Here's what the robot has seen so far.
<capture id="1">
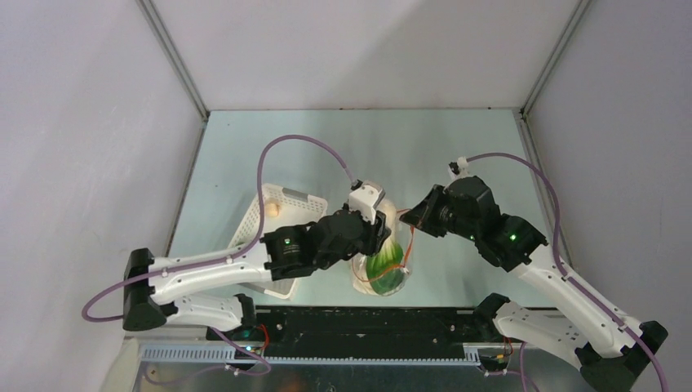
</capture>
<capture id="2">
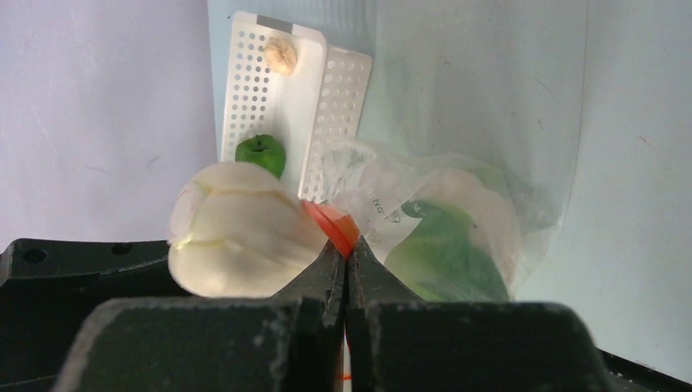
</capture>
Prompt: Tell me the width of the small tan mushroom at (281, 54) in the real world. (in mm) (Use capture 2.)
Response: 47

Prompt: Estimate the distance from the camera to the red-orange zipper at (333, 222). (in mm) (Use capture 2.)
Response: 132

